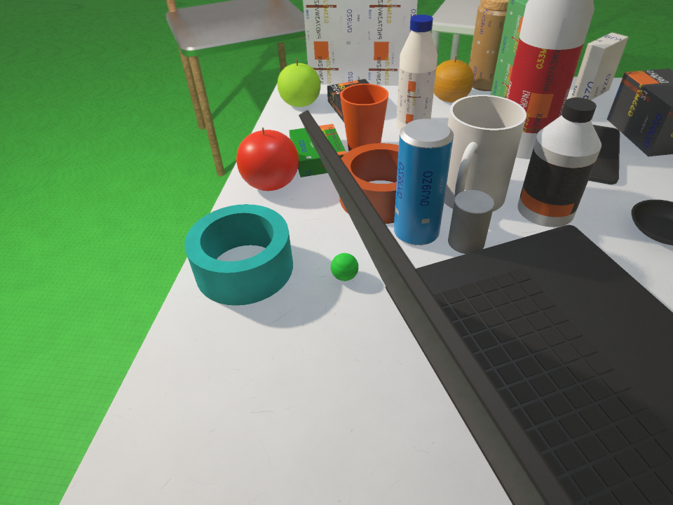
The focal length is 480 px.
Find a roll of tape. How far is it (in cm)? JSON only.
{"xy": [244, 273], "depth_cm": 46.4}
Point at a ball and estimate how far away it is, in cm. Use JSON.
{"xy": [344, 266], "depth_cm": 49.2}
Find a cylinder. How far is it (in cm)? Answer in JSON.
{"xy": [470, 221], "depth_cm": 50.3}
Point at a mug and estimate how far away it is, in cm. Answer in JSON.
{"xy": [484, 146], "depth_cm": 52.2}
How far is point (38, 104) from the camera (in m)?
2.241
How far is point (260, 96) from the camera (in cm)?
222.2
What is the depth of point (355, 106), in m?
0.625
